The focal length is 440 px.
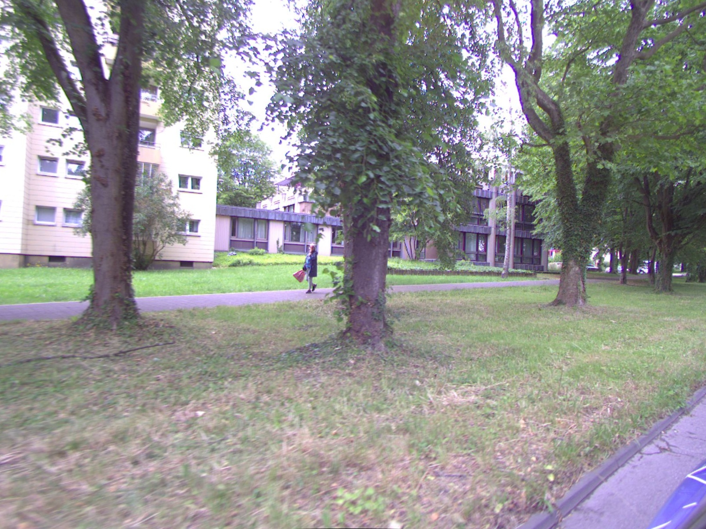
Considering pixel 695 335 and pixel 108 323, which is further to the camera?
pixel 695 335

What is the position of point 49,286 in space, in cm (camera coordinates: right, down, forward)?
(-959, 68, 1378)

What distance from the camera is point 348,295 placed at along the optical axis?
6276mm

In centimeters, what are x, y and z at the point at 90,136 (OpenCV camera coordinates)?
(-397, -187, 658)

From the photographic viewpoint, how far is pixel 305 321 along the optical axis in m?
9.20

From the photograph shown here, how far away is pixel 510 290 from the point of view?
19.1m

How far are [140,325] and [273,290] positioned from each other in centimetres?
825

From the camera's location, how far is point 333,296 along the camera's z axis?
21.5 feet

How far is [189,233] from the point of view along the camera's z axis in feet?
88.9

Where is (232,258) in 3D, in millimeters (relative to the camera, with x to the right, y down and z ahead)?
(-8454, -448, 30573)

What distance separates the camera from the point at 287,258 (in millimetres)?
31257

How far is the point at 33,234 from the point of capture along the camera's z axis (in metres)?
23.2

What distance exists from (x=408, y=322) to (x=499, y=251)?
33.7m

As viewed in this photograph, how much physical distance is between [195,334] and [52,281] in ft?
32.2

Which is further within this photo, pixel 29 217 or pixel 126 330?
pixel 29 217

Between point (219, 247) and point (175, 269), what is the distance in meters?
8.71

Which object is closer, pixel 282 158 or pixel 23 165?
pixel 282 158

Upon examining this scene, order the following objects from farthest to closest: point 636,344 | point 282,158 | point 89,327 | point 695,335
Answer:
point 695,335, point 636,344, point 89,327, point 282,158

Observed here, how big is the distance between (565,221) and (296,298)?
8476 millimetres

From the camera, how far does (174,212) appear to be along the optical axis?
2341cm

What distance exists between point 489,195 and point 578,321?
31274 millimetres

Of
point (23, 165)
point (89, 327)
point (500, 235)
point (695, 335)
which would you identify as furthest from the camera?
point (500, 235)

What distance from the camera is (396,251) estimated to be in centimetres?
4083
